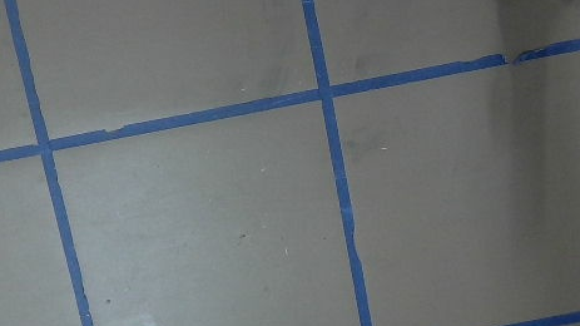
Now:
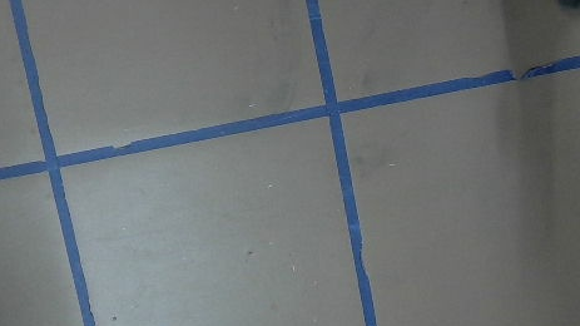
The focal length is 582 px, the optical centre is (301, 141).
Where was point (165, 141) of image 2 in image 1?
[158, 124]
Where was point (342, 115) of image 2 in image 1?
[335, 99]
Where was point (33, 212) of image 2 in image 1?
[25, 196]
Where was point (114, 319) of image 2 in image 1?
[108, 301]
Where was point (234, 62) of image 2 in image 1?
[227, 45]
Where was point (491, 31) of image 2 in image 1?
[484, 15]
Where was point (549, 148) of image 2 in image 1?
[540, 132]
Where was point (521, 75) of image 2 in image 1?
[513, 60]
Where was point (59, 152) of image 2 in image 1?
[51, 136]
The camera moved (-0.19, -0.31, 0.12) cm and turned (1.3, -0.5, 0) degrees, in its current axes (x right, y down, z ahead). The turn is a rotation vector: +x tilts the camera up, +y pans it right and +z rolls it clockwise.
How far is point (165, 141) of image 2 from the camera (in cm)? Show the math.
Match in image 1: (158, 124)
Lens distortion: small
Without the rotation = (158, 124) rotated by (-1.3, 0.5, 0) degrees = (163, 137)
Parallax in y = 137 - 141 = -4 px, too small to triangulate
Depth ~ 49.4 cm
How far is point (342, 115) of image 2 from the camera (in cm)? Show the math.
Match in image 1: (335, 99)
Lens distortion: small
Without the rotation = (335, 99) rotated by (-1.3, 0.5, 0) degrees = (340, 112)
Parallax in y = 112 - 115 = -3 px, too small to triangulate
Depth ~ 49.1 cm
